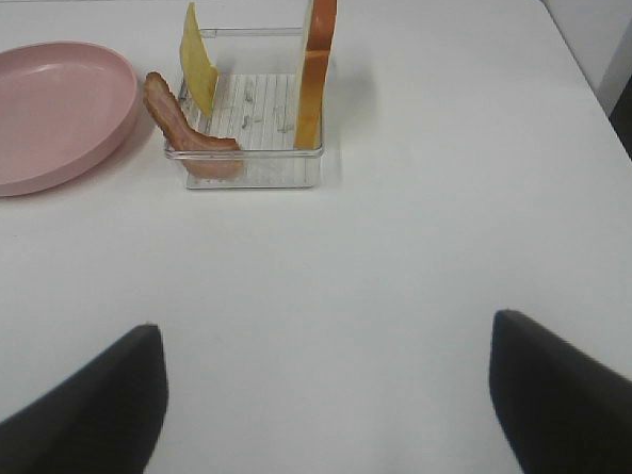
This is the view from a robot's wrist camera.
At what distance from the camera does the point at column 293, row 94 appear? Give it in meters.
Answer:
I'd say 0.535 m.
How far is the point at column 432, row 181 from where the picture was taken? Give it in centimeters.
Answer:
About 47.5 cm from the camera.
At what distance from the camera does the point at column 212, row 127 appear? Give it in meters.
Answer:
0.527 m.
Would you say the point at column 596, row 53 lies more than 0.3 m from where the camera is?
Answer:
Yes
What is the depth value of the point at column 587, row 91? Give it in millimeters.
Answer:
It's roughly 549 mm from the lens.
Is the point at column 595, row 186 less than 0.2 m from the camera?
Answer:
No
